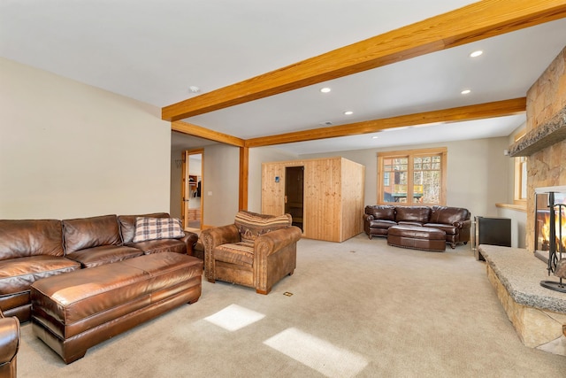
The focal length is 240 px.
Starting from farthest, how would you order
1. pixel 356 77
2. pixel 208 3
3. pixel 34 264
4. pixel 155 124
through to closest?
pixel 155 124, pixel 356 77, pixel 34 264, pixel 208 3

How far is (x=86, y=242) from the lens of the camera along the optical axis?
9.84ft

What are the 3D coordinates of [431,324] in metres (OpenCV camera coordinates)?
(1.37, 1.25, 2.22)

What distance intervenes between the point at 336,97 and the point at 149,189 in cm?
347

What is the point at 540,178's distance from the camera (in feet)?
9.58

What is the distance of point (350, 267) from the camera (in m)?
3.85

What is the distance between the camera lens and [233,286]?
3.06 m

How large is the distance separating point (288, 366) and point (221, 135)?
16.9ft

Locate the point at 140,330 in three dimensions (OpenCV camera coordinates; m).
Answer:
(-1.22, 1.21, 2.06)

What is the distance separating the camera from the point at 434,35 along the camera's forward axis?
199 centimetres

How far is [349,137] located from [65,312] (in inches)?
233

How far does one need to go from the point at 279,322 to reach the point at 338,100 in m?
3.19

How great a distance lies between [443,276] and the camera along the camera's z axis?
137 inches

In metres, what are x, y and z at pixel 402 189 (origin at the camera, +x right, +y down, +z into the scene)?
(3.59, 0.00, 7.20)

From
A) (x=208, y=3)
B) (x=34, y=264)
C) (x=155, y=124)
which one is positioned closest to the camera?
(x=208, y=3)

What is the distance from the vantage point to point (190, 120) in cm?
488

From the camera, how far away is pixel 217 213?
713cm

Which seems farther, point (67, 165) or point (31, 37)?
point (67, 165)

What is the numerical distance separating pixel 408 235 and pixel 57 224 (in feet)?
19.4

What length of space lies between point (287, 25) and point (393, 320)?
113 inches

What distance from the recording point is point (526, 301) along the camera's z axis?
6.19ft

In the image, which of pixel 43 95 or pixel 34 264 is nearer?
pixel 34 264
